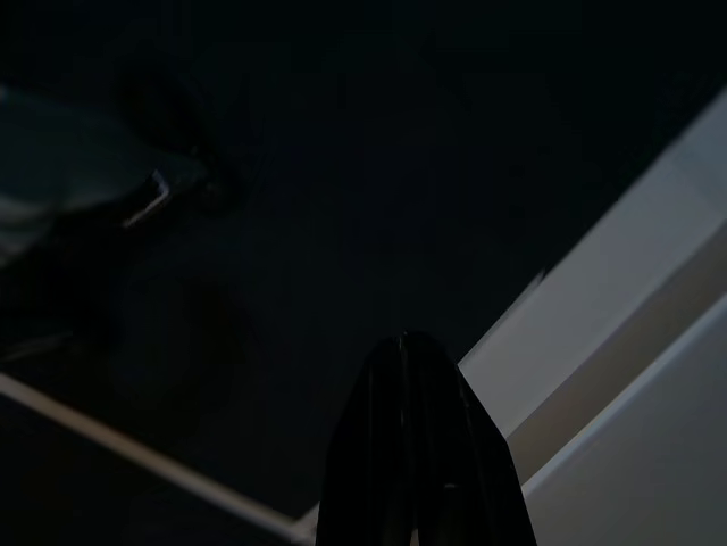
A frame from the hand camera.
I'd like the distance from the camera to the spot at [584, 436]. Report lengths in cm. Leave out the unit.
65.5
Looking at this photo, what's the depth of the spot at [541, 477]? Report lengths in cm. Leave out the unit.
65.7
What distance is the spot at [721, 225] from the camera at? Report lengths in cm. Leave out the unit.
66.0
Has the spot at [587, 414] got more than 100 centimeters of space between it and the camera?
No.
Give the depth of the spot at [686, 336] relative to the camera. Report lengths in cm. Leave out the unit.
65.0
Can you tell how far the spot at [469, 411] is from the camera? Report lengths in cm. Leave out the unit.
7.9
